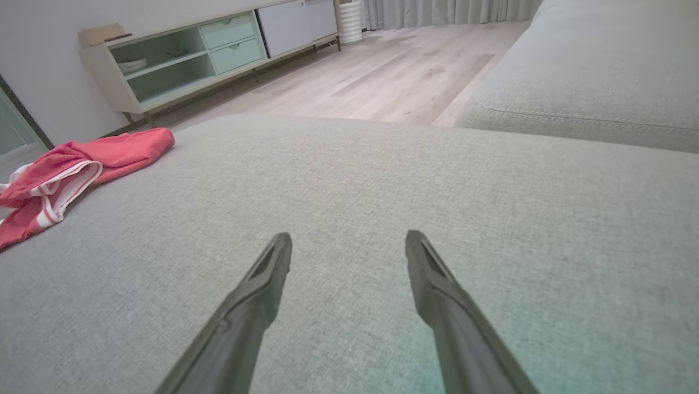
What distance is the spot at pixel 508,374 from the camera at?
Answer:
54mm
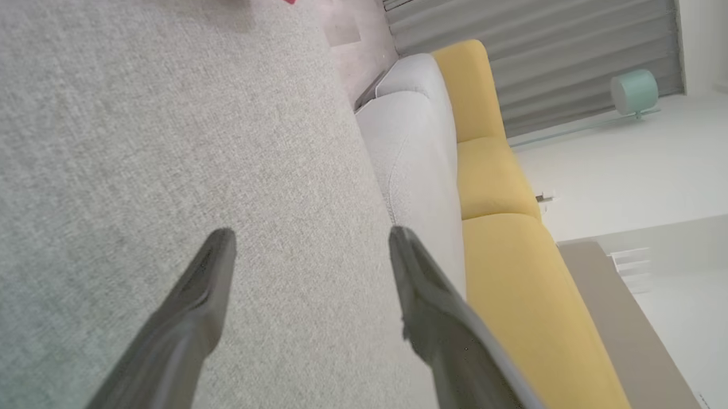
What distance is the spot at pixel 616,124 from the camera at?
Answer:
3267mm
